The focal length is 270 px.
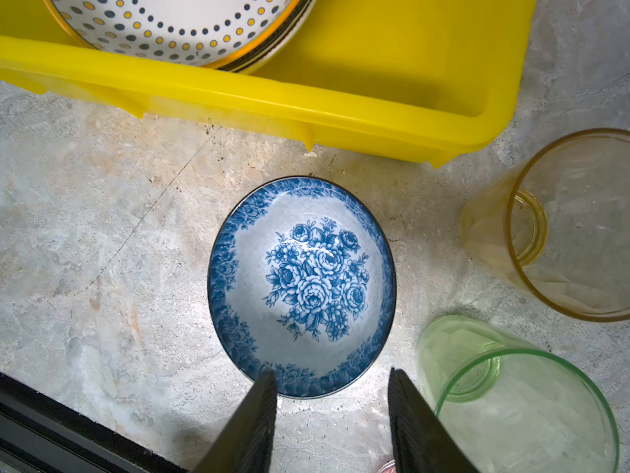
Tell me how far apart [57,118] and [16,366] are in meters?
0.224

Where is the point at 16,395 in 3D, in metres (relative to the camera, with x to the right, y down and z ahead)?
(-0.283, 0.141, 0.275)

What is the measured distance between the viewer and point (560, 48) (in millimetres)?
193

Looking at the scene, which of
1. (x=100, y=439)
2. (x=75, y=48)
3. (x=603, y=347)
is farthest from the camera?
(x=100, y=439)

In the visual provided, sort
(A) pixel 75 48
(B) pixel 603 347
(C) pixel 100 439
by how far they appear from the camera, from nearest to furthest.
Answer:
(A) pixel 75 48
(B) pixel 603 347
(C) pixel 100 439

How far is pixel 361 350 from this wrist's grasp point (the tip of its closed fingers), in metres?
0.058

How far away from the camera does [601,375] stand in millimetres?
192

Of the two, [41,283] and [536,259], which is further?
[41,283]

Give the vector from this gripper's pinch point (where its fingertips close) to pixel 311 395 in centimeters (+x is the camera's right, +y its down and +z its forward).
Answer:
(-0.7, 3.0, 4.9)

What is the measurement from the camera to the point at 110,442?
0.260 m

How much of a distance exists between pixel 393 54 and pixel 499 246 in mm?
166

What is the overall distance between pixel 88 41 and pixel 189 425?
0.288m

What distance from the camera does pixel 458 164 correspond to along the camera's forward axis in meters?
0.206

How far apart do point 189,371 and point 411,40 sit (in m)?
0.324

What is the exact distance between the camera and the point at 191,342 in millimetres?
246

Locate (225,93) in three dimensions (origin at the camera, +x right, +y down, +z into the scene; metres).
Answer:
(-0.043, -0.065, 0.132)

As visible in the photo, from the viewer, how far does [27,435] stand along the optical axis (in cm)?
27.1

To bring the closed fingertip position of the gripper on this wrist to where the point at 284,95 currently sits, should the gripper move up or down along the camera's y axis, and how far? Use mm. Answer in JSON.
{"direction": "up", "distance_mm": 112}

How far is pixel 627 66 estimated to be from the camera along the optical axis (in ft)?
0.608

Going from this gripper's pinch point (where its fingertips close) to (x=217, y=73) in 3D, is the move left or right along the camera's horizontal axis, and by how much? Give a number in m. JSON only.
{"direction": "left", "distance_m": 0.052}

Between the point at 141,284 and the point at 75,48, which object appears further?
the point at 141,284

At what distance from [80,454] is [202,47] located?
352mm

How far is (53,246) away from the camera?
0.874 ft

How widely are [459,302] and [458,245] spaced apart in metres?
0.043

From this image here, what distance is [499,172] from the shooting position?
0.201 m

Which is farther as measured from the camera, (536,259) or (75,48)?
(536,259)

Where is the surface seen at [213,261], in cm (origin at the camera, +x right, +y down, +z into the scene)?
(-6.3, 1.5, 17.3)
